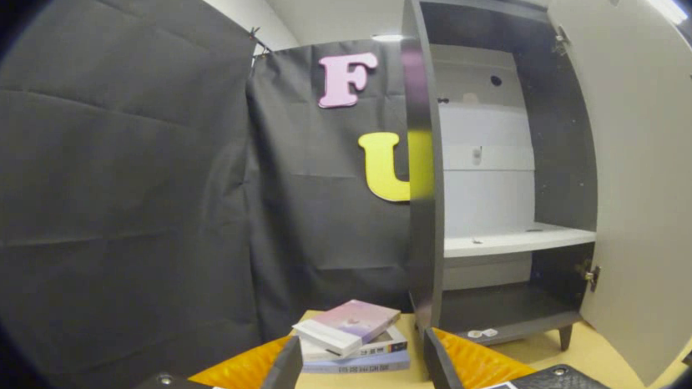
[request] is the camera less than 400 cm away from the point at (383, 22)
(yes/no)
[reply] Yes.
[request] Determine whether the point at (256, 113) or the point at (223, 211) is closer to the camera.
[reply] The point at (223, 211).
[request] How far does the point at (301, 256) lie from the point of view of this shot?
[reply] About 103.2 cm.
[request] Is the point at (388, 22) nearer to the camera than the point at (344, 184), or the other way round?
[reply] The point at (344, 184).
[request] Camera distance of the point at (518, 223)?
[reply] About 65.2 cm.
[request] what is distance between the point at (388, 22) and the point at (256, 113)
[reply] About 249.3 cm.
